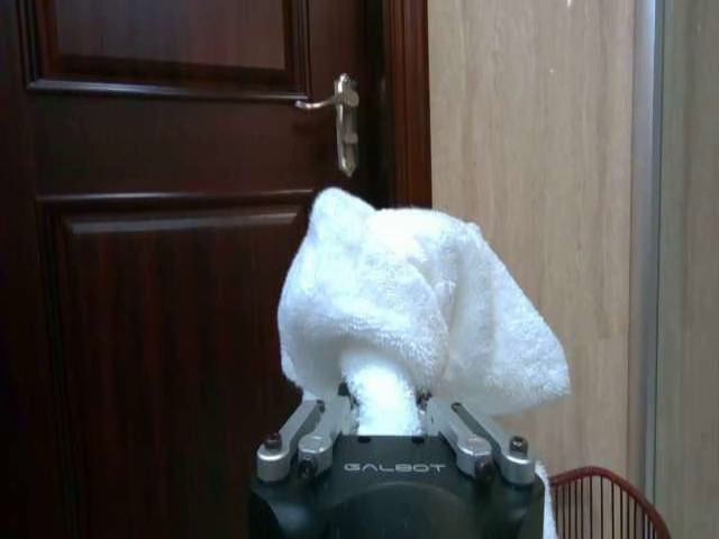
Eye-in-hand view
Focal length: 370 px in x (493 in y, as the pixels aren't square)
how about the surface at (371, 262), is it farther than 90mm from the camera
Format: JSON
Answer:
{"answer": true}
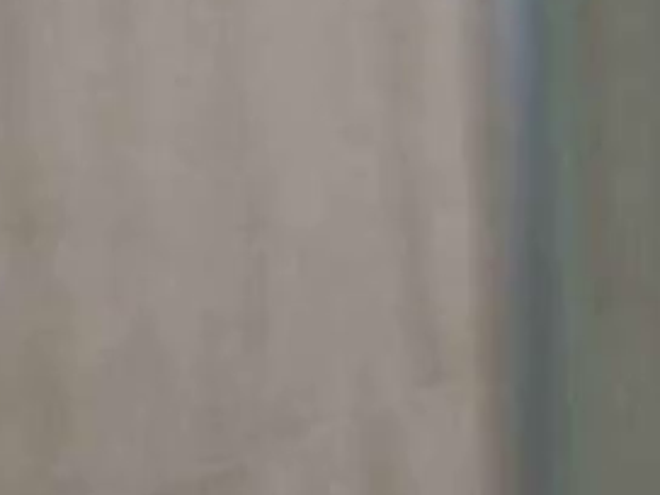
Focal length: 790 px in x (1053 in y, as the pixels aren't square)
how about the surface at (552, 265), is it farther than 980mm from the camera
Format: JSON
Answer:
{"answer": false}
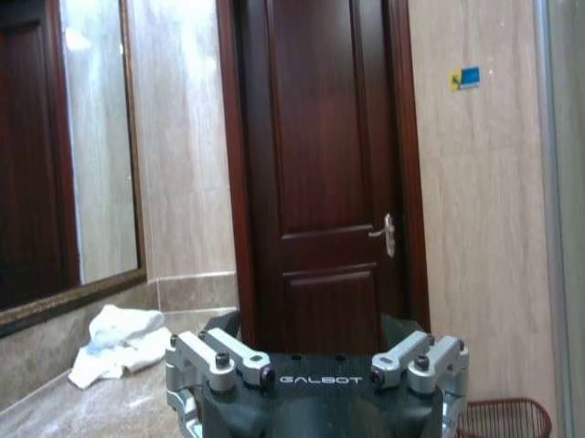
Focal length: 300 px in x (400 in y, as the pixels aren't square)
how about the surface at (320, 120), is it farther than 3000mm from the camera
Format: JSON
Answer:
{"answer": false}
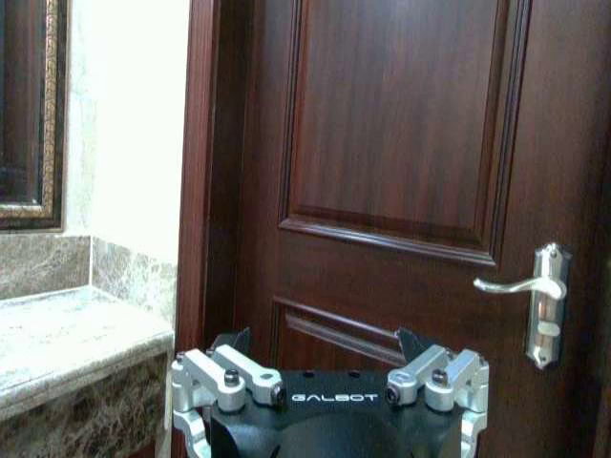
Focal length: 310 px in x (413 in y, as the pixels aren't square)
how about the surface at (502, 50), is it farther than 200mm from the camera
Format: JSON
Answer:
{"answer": true}
